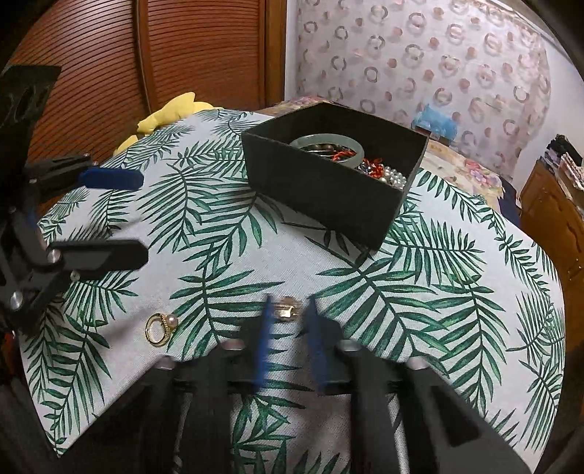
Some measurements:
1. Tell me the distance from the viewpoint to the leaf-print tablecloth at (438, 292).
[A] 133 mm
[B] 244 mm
[A] 133 mm
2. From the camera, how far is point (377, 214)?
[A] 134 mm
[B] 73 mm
[A] 134 mm
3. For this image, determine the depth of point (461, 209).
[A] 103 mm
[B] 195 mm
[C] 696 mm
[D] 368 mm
[B] 195 mm
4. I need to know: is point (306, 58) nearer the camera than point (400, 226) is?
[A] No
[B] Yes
[A] No
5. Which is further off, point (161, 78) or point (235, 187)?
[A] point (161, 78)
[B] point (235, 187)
[A] point (161, 78)
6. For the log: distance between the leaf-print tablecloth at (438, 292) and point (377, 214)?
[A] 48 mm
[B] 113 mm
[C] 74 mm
[C] 74 mm
